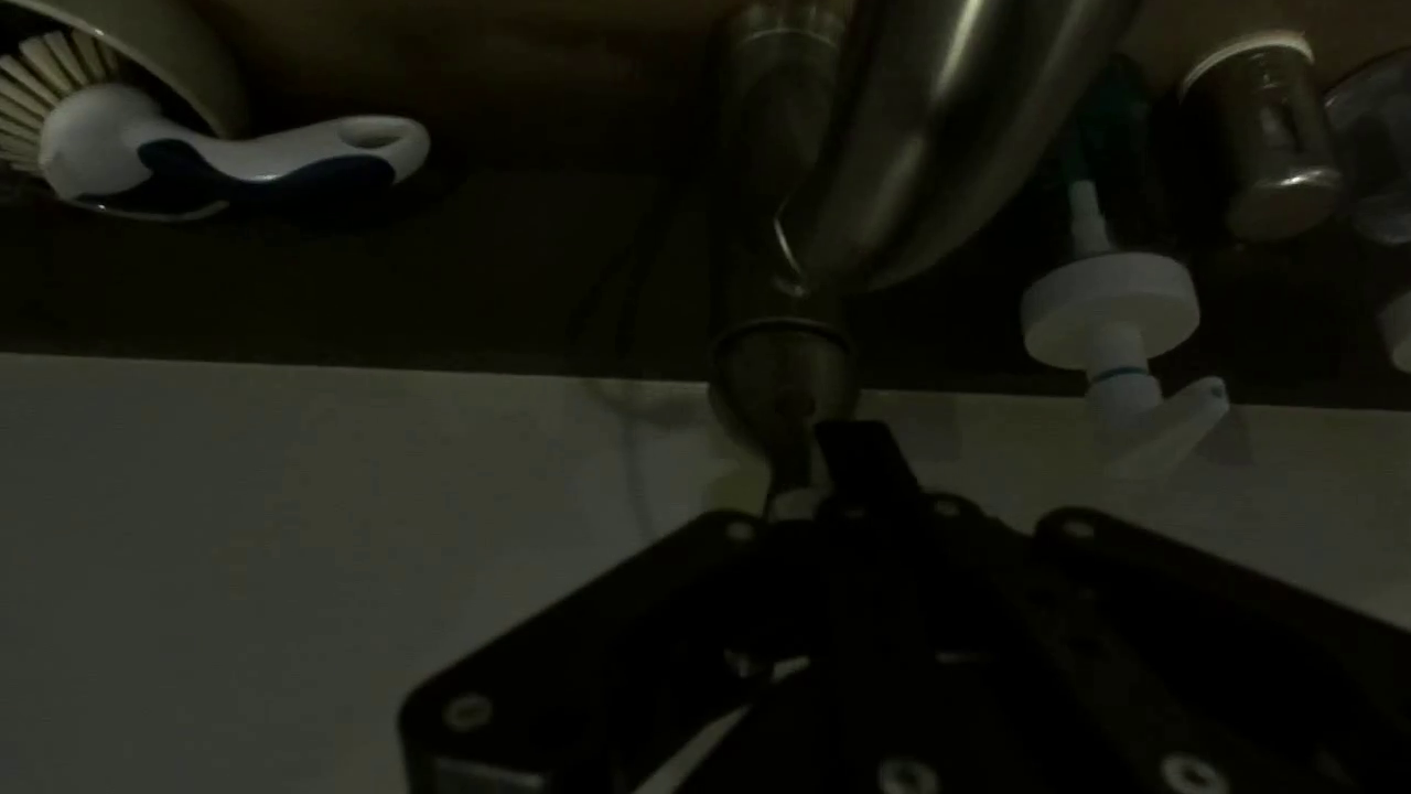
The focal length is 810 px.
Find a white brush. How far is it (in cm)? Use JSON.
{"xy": [90, 139], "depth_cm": 30.6}
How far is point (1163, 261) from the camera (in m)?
0.28
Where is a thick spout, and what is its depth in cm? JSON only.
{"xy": [967, 73], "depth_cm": 10.5}
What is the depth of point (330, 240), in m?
0.39
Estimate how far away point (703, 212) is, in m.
0.39
